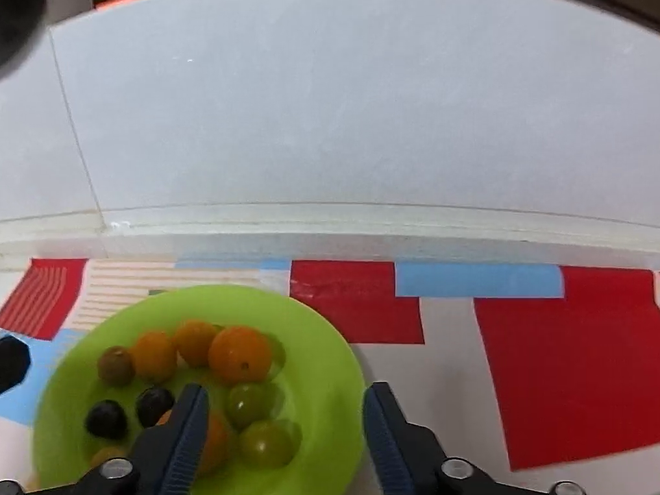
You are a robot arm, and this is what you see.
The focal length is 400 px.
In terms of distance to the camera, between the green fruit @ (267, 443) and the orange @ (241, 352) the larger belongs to the orange.
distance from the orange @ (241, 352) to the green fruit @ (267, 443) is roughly 58 mm
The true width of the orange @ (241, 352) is 40 mm.
